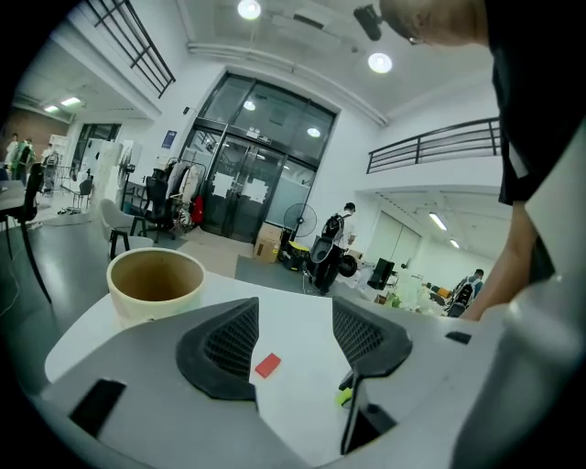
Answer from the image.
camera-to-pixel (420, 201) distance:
9.2 feet.
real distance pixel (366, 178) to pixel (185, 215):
14.6 feet.
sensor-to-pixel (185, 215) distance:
8.1 feet.
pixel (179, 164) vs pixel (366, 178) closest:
Pixel (179, 164).
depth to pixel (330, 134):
11.0 feet.
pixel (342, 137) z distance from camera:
10.7 feet.
